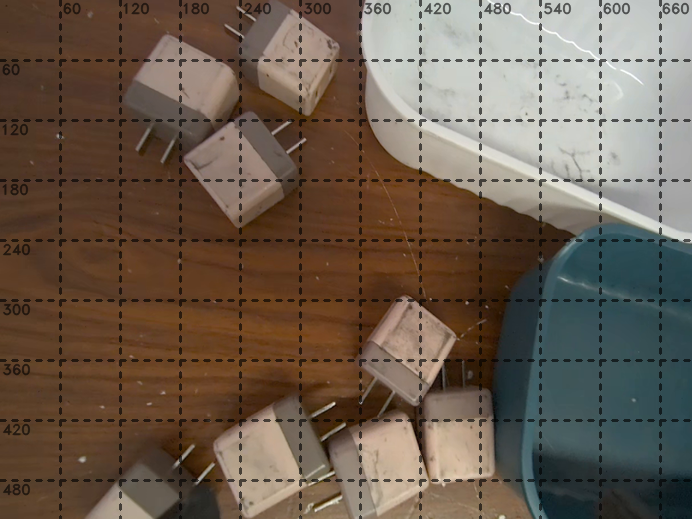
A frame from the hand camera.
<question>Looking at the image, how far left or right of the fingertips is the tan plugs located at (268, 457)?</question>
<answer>Left by 6.5 centimetres.</answer>
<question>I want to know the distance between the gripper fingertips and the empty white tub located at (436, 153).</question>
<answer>16.3 centimetres.</answer>
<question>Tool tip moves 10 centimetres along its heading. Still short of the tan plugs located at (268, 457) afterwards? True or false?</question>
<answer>False.</answer>
